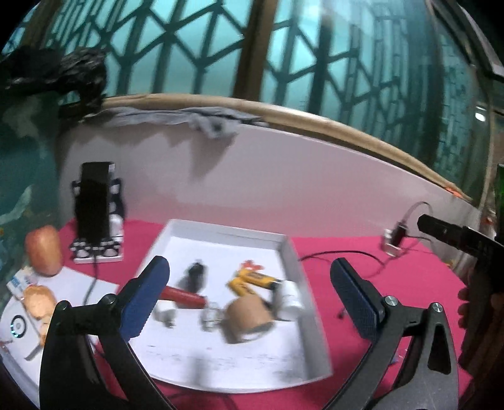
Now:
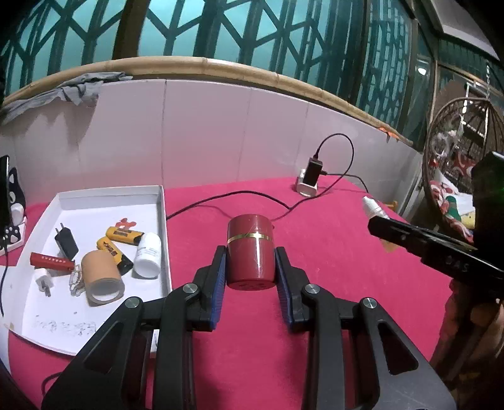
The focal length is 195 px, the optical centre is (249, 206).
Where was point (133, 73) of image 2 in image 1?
[266, 120]
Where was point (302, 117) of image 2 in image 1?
[395, 183]
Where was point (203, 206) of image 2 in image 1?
[316, 258]
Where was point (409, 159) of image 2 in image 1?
[466, 215]
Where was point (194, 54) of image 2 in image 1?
[307, 107]
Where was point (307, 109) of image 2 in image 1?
[397, 175]
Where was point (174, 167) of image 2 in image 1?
[291, 218]
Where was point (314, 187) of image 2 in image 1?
[398, 248]
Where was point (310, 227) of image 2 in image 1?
[395, 284]
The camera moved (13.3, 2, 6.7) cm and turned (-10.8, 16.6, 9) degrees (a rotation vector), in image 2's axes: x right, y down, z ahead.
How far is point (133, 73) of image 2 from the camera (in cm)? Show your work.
In image 1: (266, 120)
Lens distortion: too large to triangulate
Depth ~ 27.8 cm
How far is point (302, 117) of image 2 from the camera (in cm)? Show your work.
In image 1: (395, 183)
Lens distortion: too large to triangulate
Depth ~ 51.0 cm
